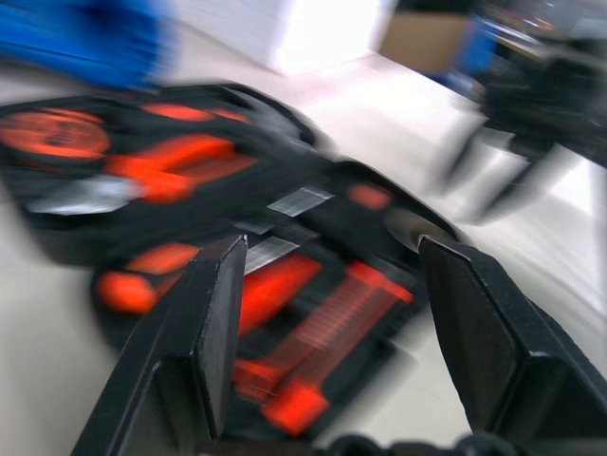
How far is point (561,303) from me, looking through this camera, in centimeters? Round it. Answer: 30
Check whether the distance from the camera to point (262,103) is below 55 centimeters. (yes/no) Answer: yes
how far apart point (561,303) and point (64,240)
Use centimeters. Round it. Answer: 36
